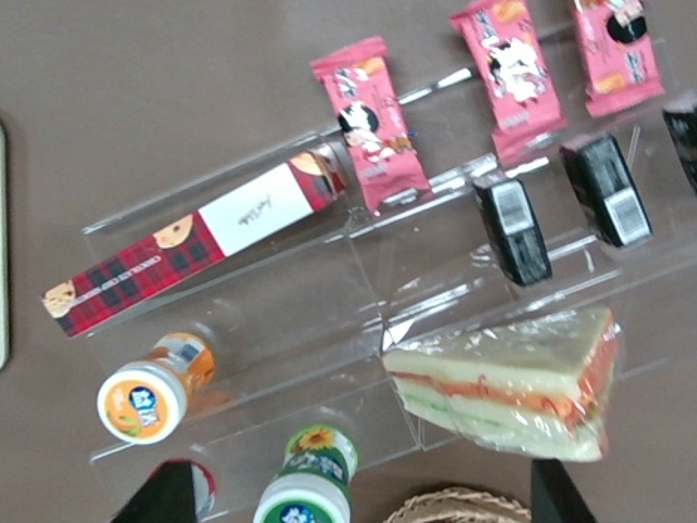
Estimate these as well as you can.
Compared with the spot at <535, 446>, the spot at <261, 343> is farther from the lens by 26.1 centimeters.
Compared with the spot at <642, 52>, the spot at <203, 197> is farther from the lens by 13.0 centimeters.
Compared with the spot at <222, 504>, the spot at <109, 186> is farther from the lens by 12.0 centimeters.
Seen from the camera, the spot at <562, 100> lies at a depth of 47.4 centimeters.
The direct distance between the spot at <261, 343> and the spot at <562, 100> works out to 34.9 centimeters.
